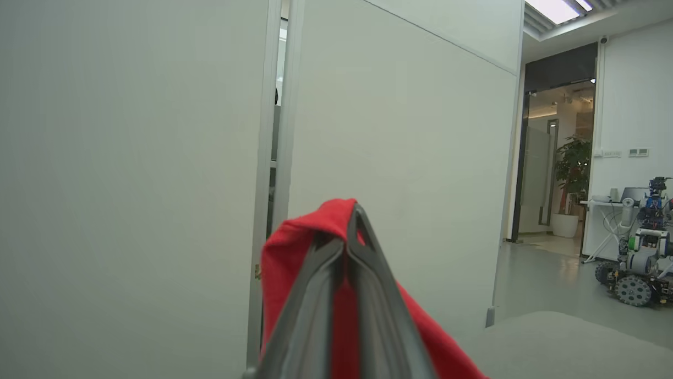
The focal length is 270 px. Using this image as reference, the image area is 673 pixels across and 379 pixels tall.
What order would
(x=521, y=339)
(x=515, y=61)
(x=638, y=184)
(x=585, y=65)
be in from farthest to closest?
1. (x=585, y=65)
2. (x=638, y=184)
3. (x=515, y=61)
4. (x=521, y=339)

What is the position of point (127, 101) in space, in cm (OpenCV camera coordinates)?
(-40.7, -17.1, 51.1)

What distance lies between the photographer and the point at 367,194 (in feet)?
2.661

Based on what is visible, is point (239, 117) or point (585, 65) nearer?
point (239, 117)

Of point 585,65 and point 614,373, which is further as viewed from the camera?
point 585,65

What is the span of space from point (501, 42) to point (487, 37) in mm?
98

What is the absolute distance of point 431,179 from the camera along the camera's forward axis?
94.0 cm

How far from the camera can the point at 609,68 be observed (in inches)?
116.89

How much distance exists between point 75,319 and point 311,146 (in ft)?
2.015

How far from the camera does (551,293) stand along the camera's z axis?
2.038 meters

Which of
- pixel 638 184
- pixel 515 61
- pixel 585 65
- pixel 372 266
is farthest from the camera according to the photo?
pixel 585 65

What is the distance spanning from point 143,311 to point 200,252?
0.162m

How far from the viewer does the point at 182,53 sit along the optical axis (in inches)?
21.62

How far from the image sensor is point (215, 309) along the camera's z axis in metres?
0.629

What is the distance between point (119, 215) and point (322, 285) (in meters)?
0.621

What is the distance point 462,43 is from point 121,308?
1.282m

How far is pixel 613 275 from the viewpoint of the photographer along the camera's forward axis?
2.069m

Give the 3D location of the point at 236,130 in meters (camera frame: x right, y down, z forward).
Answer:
(-0.232, -0.136, 0.621)

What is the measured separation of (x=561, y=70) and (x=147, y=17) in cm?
458.1

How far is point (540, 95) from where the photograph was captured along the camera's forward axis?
12.033ft

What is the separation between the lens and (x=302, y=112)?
696 millimetres

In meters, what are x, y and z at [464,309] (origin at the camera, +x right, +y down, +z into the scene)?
(0.521, 0.487, 1.087)

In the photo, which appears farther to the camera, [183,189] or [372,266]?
[183,189]
